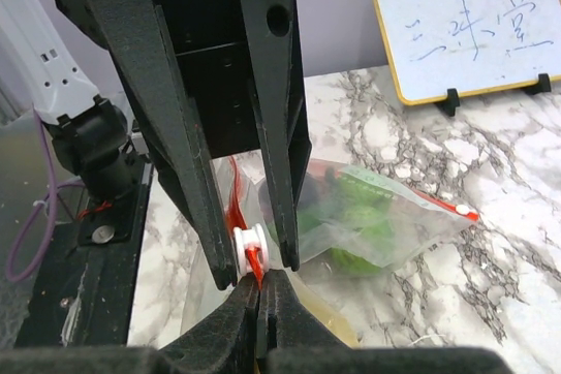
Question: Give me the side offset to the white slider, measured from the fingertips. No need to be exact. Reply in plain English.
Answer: Just about 5 mm to the left.

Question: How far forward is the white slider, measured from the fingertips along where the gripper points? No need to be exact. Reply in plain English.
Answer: 6 mm or so.

